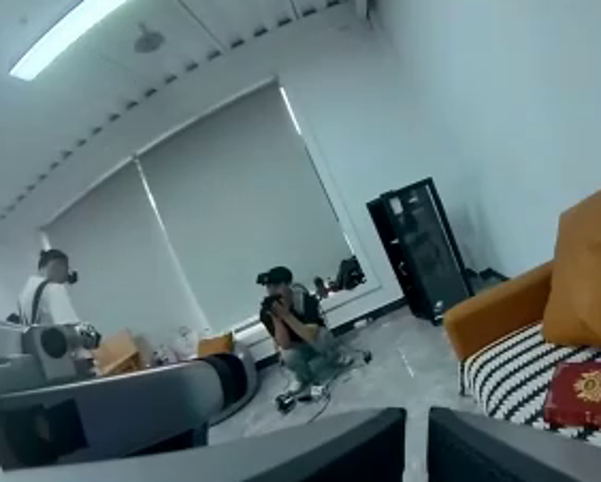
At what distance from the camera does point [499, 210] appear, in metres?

about 1.688 m

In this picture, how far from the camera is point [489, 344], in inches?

about 39.0 in

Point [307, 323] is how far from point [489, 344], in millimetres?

about 1425 mm

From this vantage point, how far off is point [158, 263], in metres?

about 3.512 m

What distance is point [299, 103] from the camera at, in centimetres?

about 288.0 cm

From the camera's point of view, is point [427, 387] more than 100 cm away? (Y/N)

Y

